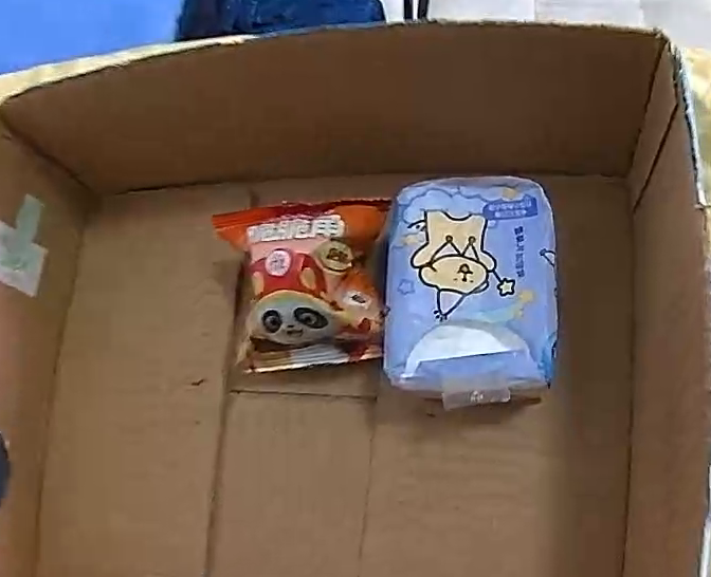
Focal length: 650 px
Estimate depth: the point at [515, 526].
Approximately 262 mm
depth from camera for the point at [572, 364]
Approximately 279 mm
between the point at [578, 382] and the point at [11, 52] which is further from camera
The point at [11, 52]
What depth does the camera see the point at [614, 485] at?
Approximately 255 mm
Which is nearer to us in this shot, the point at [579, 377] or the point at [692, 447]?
The point at [692, 447]
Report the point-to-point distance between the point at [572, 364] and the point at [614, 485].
Approximately 58 mm
